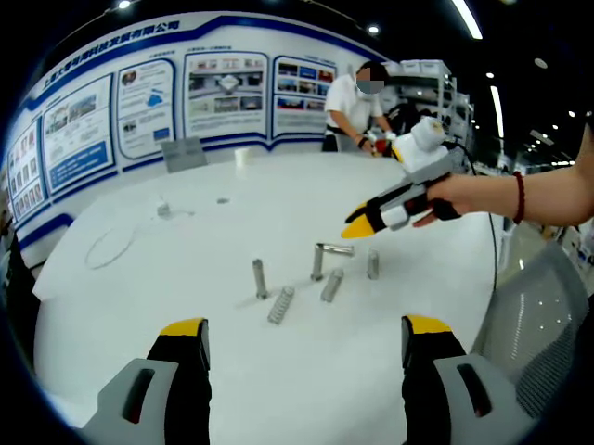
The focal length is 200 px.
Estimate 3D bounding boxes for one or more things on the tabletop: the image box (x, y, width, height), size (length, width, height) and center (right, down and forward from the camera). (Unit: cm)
1. metal pin: [252, 259, 17, 40]; [1.5, 0.8, 5.8]; [-4.4, 7.2, 22.8] cm

